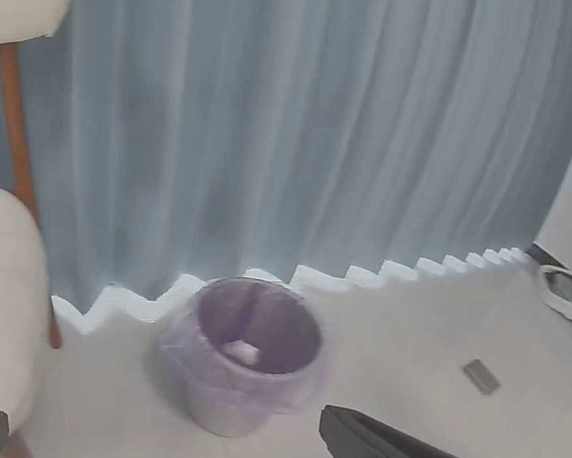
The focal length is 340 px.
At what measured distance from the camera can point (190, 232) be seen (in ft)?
2.674

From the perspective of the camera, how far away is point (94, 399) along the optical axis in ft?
1.906

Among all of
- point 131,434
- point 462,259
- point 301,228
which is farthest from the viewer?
point 462,259

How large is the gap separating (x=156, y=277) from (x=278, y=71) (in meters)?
0.556

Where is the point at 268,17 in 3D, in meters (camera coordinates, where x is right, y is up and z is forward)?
(-0.009, 0.418, 0.627)

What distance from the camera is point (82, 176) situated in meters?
0.557

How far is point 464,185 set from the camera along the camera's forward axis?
4.271 feet

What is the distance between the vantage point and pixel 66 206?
56.1cm

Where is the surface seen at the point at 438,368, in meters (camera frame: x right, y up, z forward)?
(0.472, -0.392, 0.977)

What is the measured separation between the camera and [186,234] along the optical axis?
0.796m

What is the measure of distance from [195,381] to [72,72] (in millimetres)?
571

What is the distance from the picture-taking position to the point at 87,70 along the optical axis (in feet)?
1.566

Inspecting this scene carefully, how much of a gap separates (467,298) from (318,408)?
35.00 inches

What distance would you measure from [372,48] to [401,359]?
80.8 cm

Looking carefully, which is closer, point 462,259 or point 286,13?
point 286,13

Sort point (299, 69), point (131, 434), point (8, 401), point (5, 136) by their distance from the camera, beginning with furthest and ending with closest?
point (299, 69) > point (131, 434) > point (5, 136) > point (8, 401)

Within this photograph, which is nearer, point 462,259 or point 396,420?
point 396,420

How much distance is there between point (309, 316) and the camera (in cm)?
65.2

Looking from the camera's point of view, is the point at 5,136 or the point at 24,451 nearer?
the point at 24,451

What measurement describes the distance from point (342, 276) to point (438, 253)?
510 millimetres

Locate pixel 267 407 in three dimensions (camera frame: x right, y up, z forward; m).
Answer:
(-0.015, -0.286, 0.515)

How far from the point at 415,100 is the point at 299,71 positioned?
1.241 feet

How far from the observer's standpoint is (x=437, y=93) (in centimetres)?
99.9
